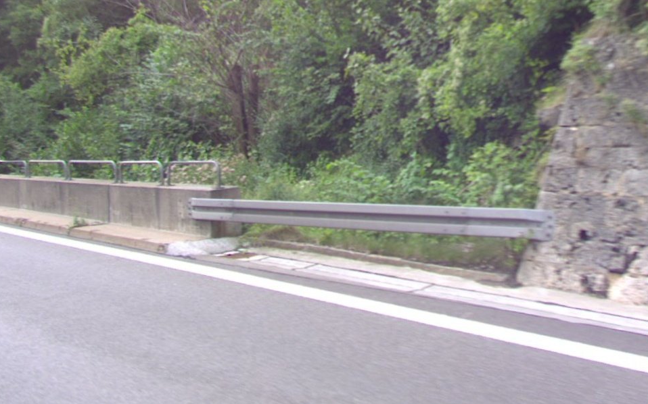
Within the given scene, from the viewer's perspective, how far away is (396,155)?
38.8 feet

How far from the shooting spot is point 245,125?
18169 millimetres

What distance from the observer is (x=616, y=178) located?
20.4 ft

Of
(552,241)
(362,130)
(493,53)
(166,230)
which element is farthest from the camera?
(362,130)

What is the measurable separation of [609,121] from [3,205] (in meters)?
15.8

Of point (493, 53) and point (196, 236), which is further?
point (196, 236)

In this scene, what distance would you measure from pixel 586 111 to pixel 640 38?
2.98 feet

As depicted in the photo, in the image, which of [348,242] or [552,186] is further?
[348,242]

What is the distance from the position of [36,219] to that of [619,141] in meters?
12.7

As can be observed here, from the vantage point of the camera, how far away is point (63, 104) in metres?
40.2

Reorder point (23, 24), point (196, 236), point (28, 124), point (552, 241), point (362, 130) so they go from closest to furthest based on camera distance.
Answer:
1. point (552, 241)
2. point (196, 236)
3. point (362, 130)
4. point (28, 124)
5. point (23, 24)

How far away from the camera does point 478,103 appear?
32.8 feet

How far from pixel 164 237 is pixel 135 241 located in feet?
1.54

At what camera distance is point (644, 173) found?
5.96 metres

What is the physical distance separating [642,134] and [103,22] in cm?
3919

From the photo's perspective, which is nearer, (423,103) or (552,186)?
(552,186)

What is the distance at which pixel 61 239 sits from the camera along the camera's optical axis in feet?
42.6

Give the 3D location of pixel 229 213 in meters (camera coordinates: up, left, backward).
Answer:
(-0.14, 1.31, -10.18)

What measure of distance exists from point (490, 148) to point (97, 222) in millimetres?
7731

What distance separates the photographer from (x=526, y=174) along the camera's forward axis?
873cm

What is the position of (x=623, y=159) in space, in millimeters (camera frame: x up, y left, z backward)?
(387, -2889, -6135)

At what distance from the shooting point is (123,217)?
12.9 m

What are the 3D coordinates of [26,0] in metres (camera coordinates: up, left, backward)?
(12.53, 18.45, -45.67)
